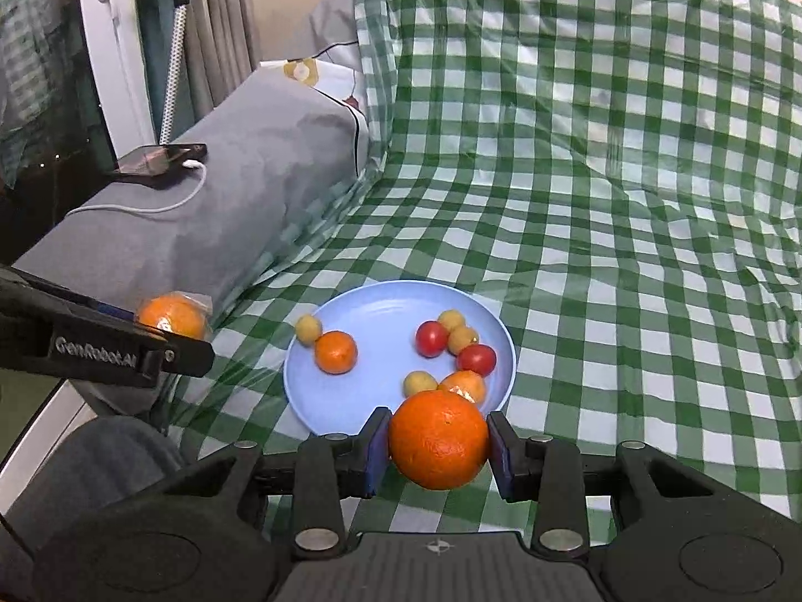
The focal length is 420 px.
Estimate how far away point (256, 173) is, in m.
0.426
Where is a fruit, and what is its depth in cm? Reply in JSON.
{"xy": [438, 439], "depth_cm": 11.9}
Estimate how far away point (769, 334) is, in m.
0.380
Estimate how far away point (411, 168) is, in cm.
64.7
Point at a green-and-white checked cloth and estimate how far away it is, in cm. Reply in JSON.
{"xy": [638, 151], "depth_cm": 57.0}
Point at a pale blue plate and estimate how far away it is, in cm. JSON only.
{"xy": [383, 314], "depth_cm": 40.9}
